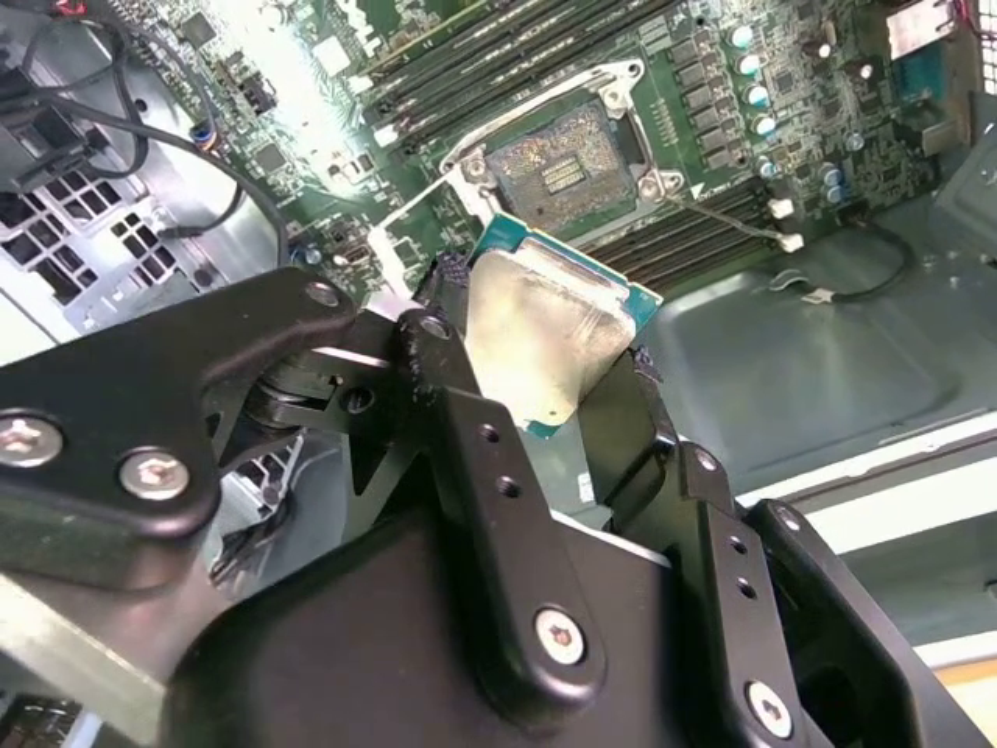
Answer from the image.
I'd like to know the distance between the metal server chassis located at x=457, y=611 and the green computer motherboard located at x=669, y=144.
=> 0.273m
